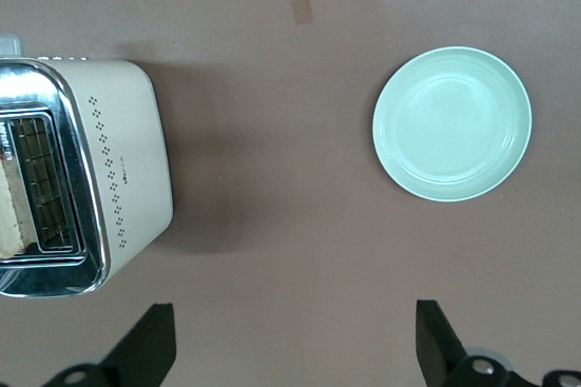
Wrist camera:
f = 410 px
The mint-green plate at [452, 112] — how wide is it in reality? In cm, please.
19.8
How far is the bread slice at [10, 231] to the mint-green plate at [452, 112]? In cm, please.
51.2
Which one is less deep in the scene, the mint-green plate at [452, 112] or the bread slice at [10, 231]?
bread slice
